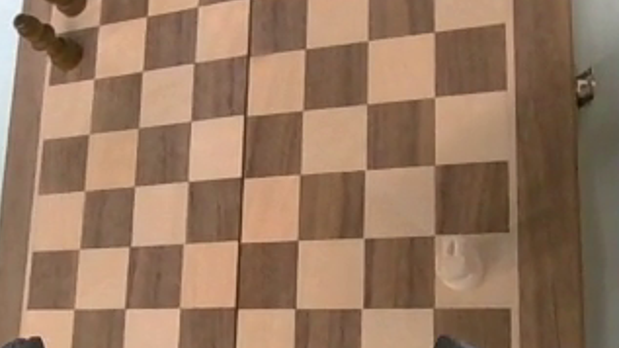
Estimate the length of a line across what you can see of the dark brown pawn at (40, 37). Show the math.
Actual size: about 4.2 cm
Edge pixels: (14, 20), (79, 63)
Size in the image = sqrt((79 - 14)^2 + (63 - 20)^2) = 78 px
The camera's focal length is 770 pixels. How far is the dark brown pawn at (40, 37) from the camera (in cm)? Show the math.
Distance from the camera = focal length * actual size / size in the image = 770 * 4.2 / 78 = 41.5 cm
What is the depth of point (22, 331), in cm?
38.9
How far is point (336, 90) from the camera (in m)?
0.345
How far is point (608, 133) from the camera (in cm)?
32.0
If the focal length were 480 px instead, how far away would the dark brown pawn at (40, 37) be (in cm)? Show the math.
Distance from the camera = focal length * actual size / size in the image = 480 * 4.2 / 78 = 25.8 cm
